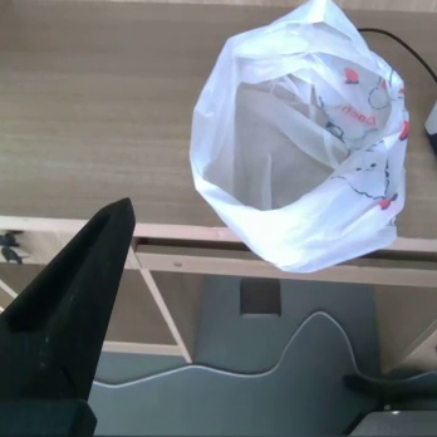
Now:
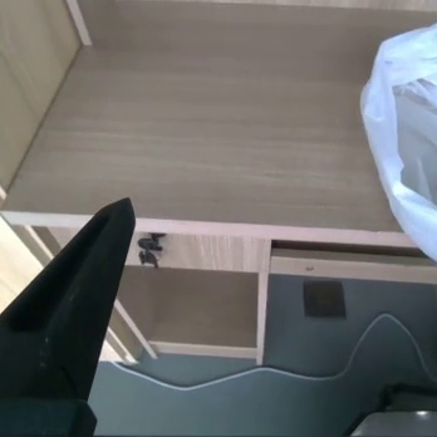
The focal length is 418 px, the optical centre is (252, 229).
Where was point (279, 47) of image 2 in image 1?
[164, 45]
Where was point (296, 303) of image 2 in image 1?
[232, 301]
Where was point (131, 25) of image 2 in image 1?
[22, 26]
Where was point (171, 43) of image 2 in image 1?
[58, 43]
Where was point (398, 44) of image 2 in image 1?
[245, 40]
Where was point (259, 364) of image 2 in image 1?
[189, 362]
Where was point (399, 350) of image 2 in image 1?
[331, 348]
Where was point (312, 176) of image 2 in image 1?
[162, 172]
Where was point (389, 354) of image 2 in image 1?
[321, 352]
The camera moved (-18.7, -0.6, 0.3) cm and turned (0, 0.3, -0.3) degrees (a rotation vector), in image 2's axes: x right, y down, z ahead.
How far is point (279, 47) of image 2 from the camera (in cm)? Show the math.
Same point in image 1: (164, 45)
Lens distortion: small
With the camera's turn undone = (164, 45) rotated by (0, -0.3, 0.3) degrees = (163, 44)
Parallax in x = 163 - 279 = -116 px
Pixels from centre = 163 - 252 = -89 px
Depth = (focal length * move right - pixels from centre * move ahead) / parallax = (418 * (-18.7) - (-89) * 0.3) / (-116) = (-7816.6 - (-26.7)) / (-116) = -7789.9 / (-116) = 67.2 cm
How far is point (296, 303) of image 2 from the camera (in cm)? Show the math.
Same point in image 1: (232, 301)
Lens distortion: small
With the camera's turn undone = (232, 301) rotated by (0, -0.3, 0.3) degrees = (229, 301)
Parallax in x = 229 - 296 = -67 px
Pixels from centre = 229 - 252 = -23 px
Depth = (focal length * move right - pixels from centre * move ahead) / parallax = (418 * (-18.7) - (-23) * 0.3) / (-67) = (-7816.6 - (-6.9)) / (-67) = -7809.7 / (-67) = 116.6 cm
